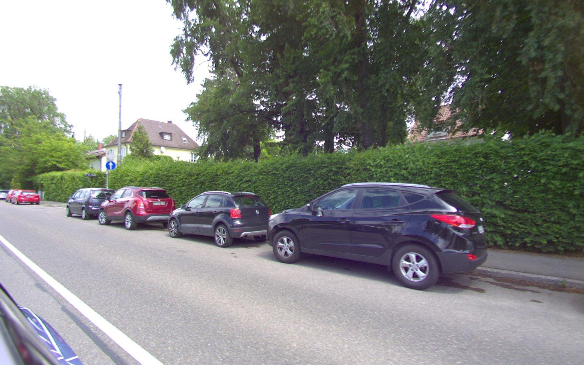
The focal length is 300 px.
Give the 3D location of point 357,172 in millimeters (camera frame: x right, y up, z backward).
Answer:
(2190, 277, -9538)

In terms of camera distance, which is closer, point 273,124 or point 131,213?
point 131,213

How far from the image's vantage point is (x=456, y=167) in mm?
7566

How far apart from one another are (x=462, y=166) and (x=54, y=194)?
4177cm

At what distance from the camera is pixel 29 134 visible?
161ft

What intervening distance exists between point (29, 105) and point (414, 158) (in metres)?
73.8

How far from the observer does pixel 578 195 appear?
20.6 feet

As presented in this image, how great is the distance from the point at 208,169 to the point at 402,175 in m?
9.41

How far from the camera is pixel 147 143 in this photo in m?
33.1

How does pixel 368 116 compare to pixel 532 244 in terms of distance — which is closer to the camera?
pixel 532 244

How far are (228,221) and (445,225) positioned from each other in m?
5.24

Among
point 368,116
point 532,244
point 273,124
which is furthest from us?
point 273,124

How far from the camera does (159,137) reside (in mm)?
45017

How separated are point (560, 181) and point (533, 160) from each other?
630mm

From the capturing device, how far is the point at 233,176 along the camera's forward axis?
13476 millimetres

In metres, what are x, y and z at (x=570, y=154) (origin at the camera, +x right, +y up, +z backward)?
(5.76, 0.54, -6.18)

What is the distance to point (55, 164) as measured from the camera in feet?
135

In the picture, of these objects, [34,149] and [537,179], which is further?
[34,149]

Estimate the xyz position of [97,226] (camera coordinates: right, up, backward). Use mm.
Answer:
(-8184, -1900, -13083)

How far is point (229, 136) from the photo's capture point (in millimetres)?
24251

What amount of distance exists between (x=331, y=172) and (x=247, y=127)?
16673 millimetres

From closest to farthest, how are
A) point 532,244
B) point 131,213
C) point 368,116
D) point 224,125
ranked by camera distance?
point 532,244 → point 131,213 → point 368,116 → point 224,125

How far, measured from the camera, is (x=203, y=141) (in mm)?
26478
